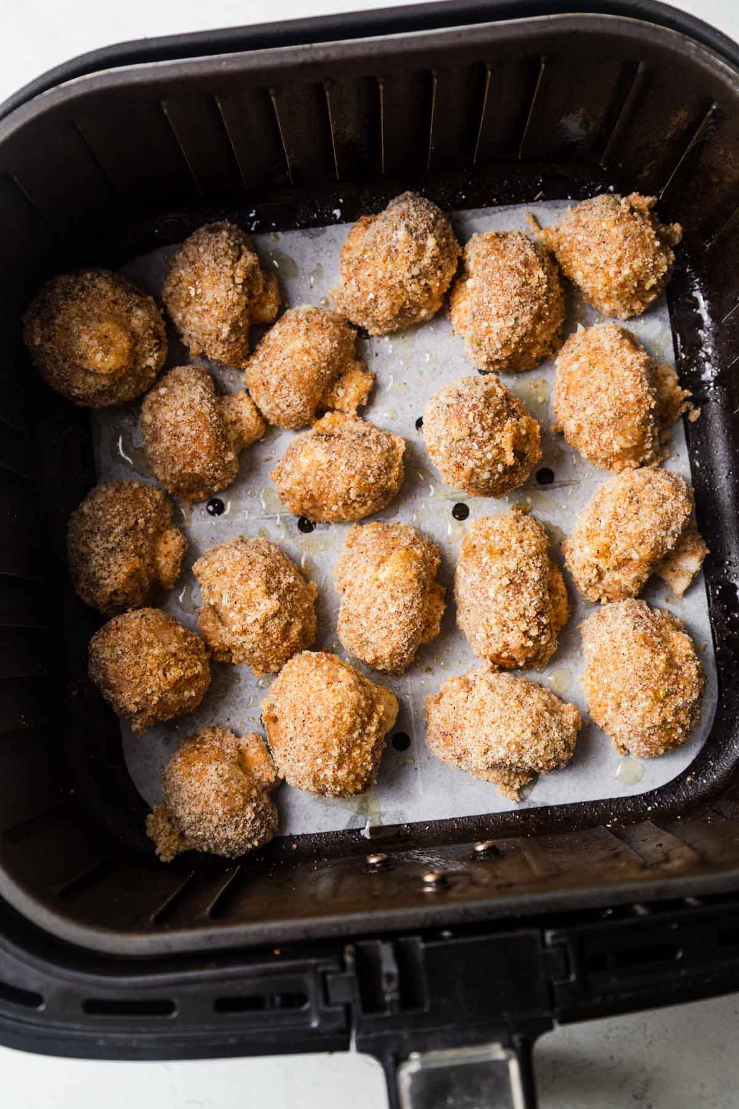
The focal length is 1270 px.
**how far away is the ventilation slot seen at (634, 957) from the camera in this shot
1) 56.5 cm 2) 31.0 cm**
2)

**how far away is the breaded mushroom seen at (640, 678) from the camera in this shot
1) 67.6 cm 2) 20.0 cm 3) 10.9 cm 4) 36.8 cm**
4)

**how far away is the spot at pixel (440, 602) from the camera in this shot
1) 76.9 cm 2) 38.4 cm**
2)

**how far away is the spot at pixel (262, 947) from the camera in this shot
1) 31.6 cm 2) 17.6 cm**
1)

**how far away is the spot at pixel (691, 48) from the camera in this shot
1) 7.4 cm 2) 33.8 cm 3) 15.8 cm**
2)

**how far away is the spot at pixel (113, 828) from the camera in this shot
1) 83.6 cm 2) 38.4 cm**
2)

